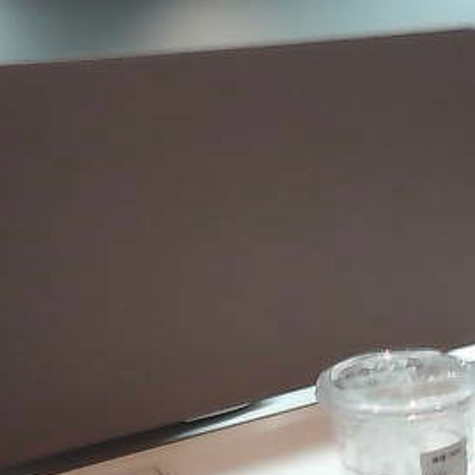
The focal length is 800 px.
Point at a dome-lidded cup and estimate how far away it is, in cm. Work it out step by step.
Location: (406, 470)
Endpoints: (342, 470), (468, 470)
Size in pixels = 468 - 342 = 126 px
Physical size ≈ 7.2 cm
Distance = focal length · physical size / size in pixels = 800 · 7.2 / 126 = 45.7 cm
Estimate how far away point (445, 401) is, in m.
0.448
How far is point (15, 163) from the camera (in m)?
0.673
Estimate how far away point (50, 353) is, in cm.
71.3
